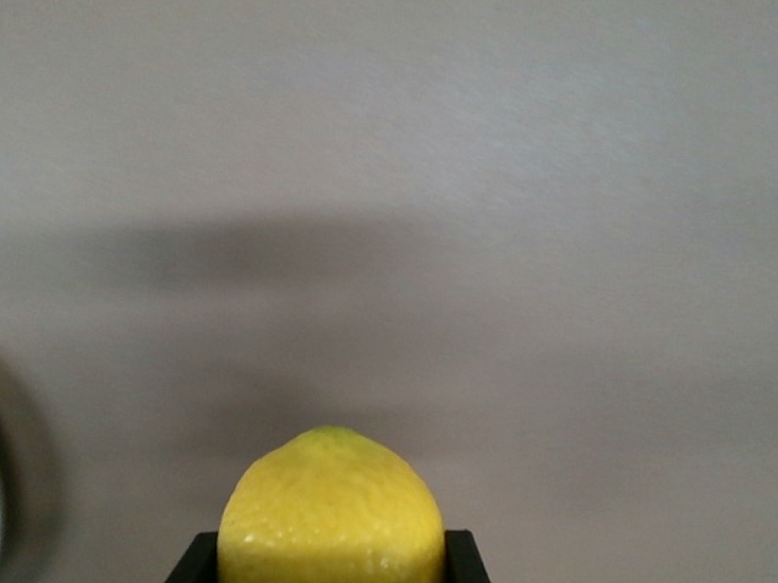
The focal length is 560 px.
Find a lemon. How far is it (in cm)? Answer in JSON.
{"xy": [331, 537], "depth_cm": 12.4}
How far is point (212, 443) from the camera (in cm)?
28.2
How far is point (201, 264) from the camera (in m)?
0.260
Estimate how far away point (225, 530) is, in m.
0.136
